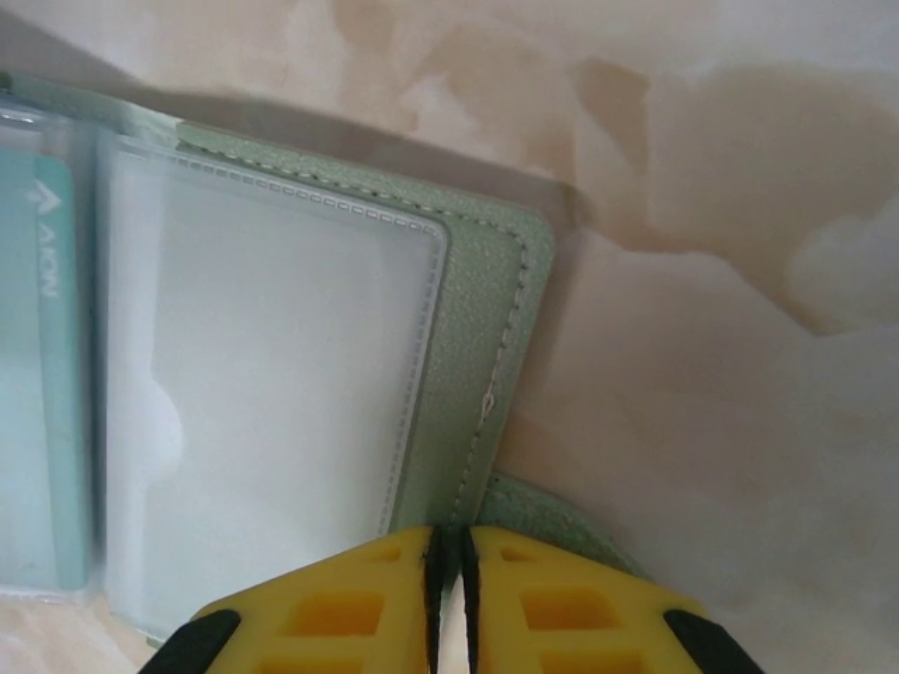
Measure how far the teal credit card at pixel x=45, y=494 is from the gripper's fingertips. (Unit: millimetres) 82
